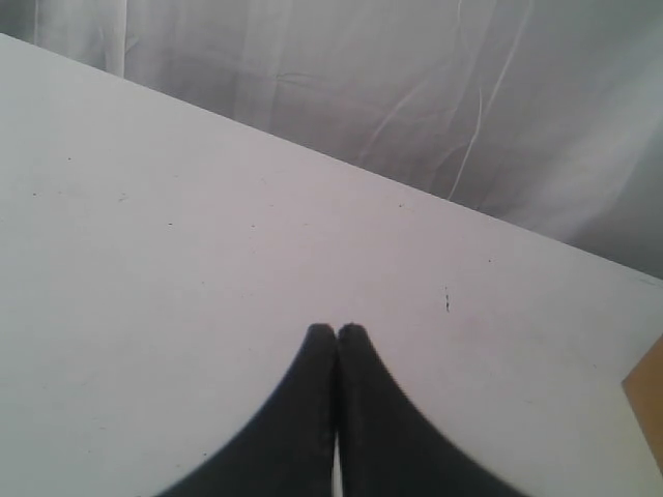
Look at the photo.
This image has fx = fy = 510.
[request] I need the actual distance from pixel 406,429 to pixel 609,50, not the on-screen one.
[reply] Around 30.1 inches, point to point.
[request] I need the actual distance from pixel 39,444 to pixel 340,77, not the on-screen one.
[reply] Around 25.5 inches, point to point.
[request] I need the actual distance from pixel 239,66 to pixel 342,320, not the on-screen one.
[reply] Around 21.1 inches, point to point.
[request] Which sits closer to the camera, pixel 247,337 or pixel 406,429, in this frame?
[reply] Pixel 406,429, it seems.
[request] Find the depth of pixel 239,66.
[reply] Roughly 32.4 inches.
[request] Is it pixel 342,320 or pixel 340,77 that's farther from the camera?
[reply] Pixel 340,77 sits farther back.
